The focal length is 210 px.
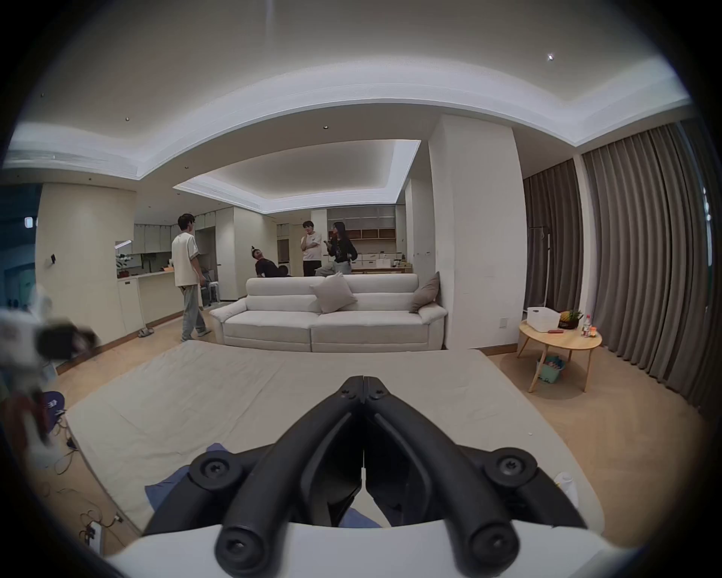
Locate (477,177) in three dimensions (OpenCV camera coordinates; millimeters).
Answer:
(1052, -1001, 1572)

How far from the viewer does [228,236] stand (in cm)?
453.7

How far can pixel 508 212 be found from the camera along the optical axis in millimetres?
1594

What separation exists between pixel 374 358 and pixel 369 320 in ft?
3.285

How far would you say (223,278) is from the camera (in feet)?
15.477

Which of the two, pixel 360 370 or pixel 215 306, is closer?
pixel 360 370

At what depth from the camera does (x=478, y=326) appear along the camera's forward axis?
5.916ft

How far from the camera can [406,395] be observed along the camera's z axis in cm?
75.2

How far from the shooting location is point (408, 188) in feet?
12.135

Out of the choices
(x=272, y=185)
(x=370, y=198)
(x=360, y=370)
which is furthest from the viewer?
(x=370, y=198)

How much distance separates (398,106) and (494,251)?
5.174 feet

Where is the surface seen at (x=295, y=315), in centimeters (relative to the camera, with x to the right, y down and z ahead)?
(-75.3, 30.0, 241.2)

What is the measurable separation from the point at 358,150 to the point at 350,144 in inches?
10.04

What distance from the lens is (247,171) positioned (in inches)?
126.19

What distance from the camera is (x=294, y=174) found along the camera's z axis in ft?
12.445

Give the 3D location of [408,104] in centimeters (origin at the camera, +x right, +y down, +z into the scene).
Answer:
(42.9, -163.3, 140.6)

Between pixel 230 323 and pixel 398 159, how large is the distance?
351.7cm

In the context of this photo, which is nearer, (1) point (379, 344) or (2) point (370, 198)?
(1) point (379, 344)

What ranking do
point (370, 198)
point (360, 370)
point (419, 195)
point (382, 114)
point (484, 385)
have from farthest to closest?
1. point (370, 198)
2. point (419, 195)
3. point (382, 114)
4. point (360, 370)
5. point (484, 385)

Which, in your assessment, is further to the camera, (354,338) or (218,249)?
(218,249)

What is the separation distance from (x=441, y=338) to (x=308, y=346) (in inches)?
51.99

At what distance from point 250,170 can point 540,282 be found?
17.658ft

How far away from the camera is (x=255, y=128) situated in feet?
5.206
